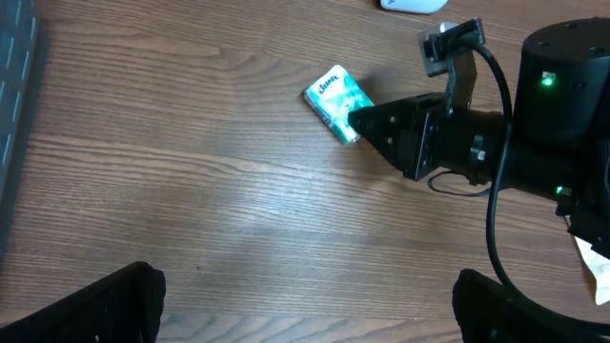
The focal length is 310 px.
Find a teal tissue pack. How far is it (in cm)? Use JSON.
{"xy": [335, 96], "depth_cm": 33.8}
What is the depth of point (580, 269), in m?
0.41
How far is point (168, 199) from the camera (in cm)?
31.2
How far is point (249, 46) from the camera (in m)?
0.35
